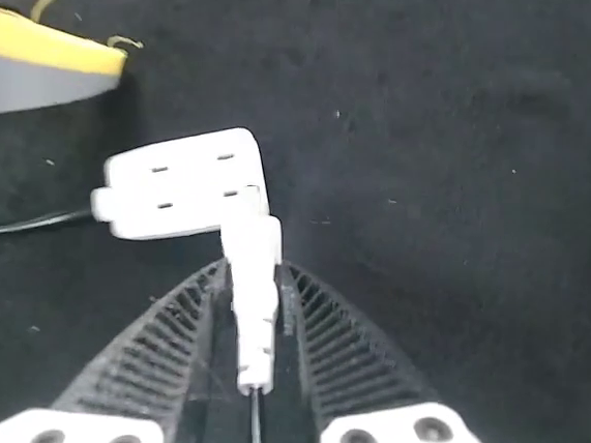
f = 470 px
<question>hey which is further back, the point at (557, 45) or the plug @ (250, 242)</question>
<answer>the point at (557, 45)</answer>
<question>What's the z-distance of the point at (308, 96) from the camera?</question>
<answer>168 millimeters</answer>
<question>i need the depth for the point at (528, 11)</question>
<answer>170 millimeters</answer>
